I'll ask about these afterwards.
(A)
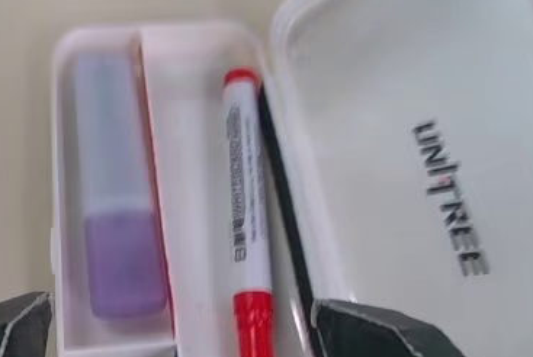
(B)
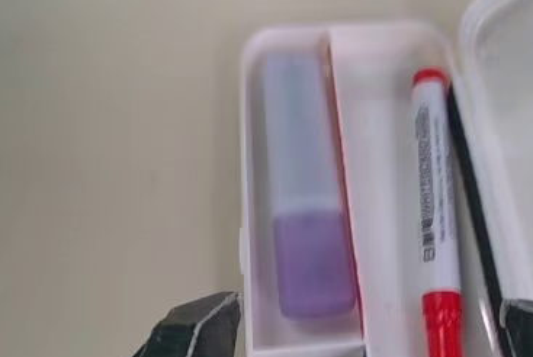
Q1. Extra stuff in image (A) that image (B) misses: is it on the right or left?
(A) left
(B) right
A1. B

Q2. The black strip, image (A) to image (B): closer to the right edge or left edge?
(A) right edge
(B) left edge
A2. A

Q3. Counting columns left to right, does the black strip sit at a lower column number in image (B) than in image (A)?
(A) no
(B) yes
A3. A

